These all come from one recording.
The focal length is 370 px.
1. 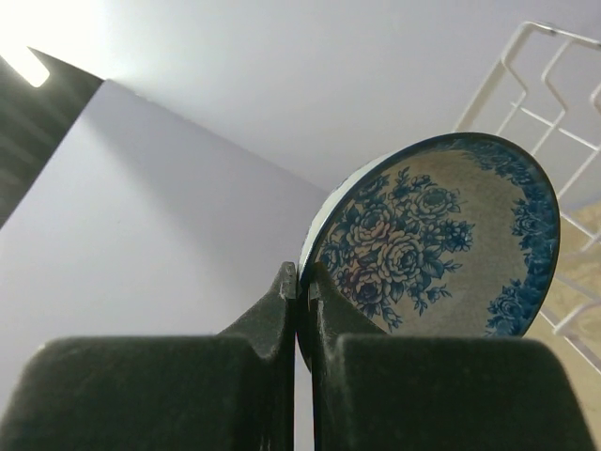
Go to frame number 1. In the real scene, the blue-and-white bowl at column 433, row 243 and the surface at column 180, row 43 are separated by 22 inches, point to point.
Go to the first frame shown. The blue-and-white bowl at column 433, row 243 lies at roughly 7 inches from the camera.
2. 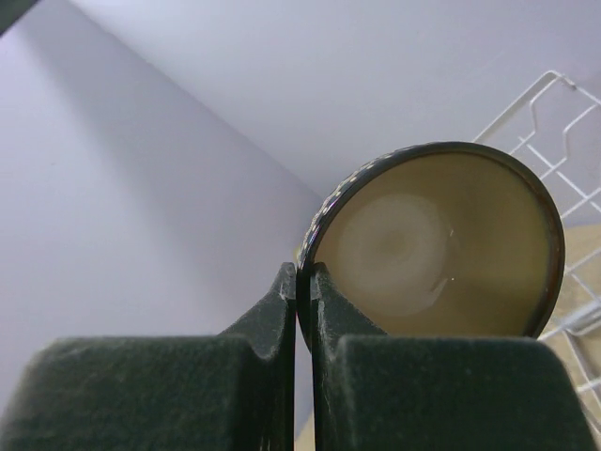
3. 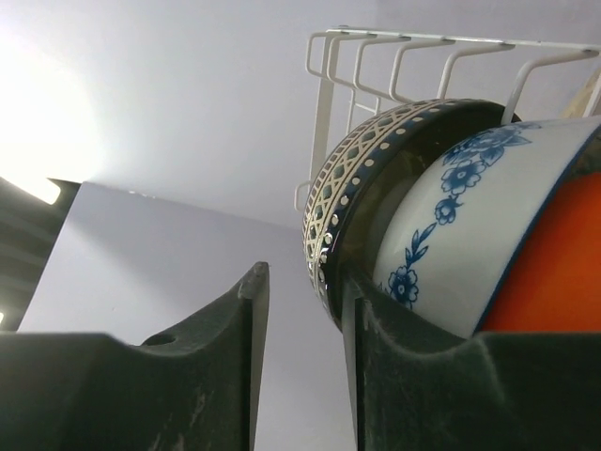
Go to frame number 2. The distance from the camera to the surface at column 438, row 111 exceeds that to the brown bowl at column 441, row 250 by 11 inches.
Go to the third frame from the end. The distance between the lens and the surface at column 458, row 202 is 6 inches.
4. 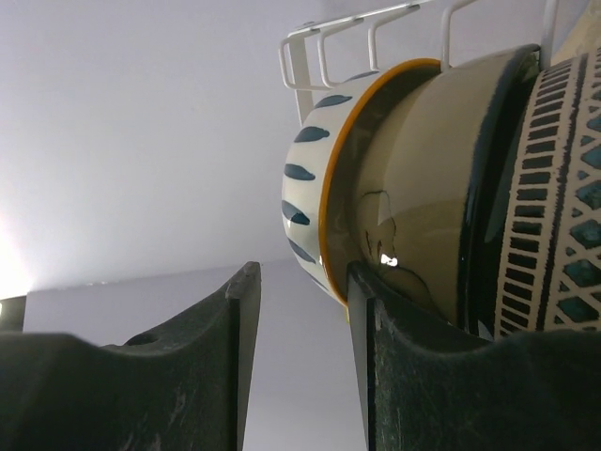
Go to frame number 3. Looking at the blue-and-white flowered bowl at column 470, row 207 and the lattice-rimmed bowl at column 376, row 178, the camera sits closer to the blue-and-white flowered bowl.
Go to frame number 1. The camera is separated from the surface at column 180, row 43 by 22 inches.
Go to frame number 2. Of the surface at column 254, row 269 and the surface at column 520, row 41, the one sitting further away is the surface at column 254, row 269.
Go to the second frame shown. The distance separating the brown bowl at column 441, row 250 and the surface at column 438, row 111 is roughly 13 inches.
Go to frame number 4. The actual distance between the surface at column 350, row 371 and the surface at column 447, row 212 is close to 26 inches.
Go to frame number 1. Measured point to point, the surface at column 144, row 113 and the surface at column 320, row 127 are 19 inches apart.
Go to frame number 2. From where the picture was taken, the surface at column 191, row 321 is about 29 inches away.
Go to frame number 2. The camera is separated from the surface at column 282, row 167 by 33 inches.
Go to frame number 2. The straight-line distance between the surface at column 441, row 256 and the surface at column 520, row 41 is 11 inches.
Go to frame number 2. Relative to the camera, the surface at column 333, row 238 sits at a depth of 6 inches.
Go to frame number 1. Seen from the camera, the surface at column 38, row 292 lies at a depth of 30 inches.
